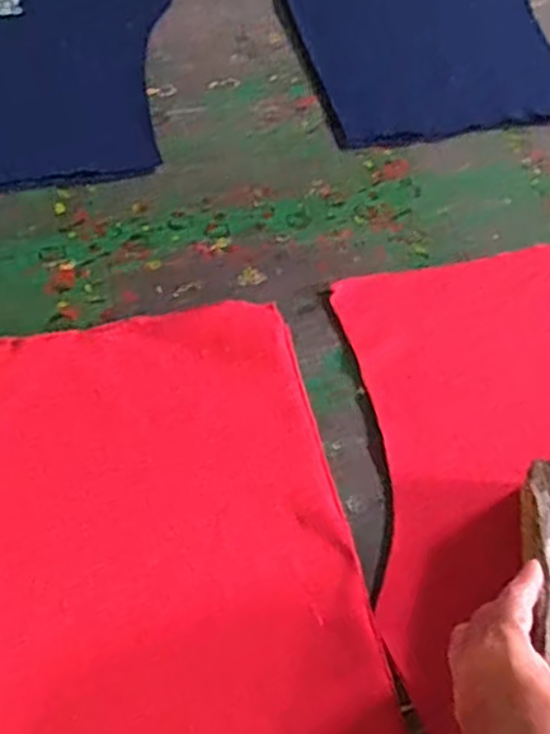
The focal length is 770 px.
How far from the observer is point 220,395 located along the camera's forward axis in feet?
2.17

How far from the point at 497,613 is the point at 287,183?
20.09 inches

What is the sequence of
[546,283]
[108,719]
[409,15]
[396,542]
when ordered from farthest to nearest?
[409,15] > [546,283] > [396,542] > [108,719]

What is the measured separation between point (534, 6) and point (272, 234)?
1.838 ft

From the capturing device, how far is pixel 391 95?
3.015ft

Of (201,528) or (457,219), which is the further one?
(457,219)

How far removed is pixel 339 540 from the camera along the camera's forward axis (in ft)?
1.92

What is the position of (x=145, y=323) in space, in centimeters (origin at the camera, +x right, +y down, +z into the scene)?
(-11.5, -3.9, 69.6)

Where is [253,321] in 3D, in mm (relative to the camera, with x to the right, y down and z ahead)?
(-19, -40, 699)

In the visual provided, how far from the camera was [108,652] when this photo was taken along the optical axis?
0.56 m

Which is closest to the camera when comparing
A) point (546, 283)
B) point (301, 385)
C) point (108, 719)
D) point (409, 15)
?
point (108, 719)

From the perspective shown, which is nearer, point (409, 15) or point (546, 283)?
point (546, 283)

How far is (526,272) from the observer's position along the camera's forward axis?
756 millimetres

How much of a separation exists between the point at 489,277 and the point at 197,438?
333 mm

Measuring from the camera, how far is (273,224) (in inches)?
31.14

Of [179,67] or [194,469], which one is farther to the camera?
[179,67]

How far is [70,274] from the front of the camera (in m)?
0.75

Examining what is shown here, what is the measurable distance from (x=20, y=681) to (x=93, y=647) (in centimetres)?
5.2

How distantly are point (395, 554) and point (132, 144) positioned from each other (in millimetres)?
526

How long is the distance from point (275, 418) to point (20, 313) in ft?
0.85

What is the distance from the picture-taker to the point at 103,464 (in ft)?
2.07

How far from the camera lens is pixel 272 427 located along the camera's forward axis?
645 millimetres

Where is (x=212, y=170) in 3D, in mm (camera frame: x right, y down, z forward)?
(-66, -208, 831)
